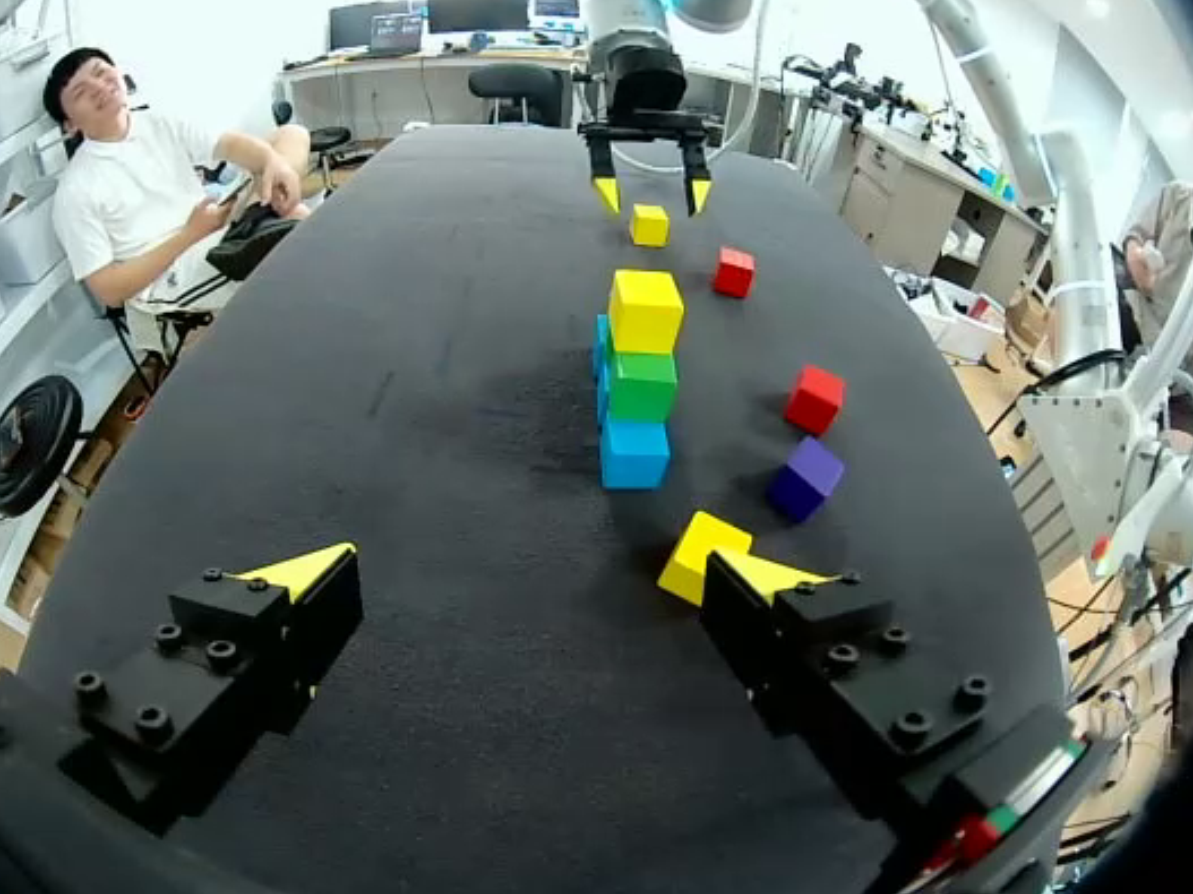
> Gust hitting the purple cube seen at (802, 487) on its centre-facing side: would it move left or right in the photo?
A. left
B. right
B
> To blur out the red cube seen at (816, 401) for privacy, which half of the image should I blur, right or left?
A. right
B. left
A
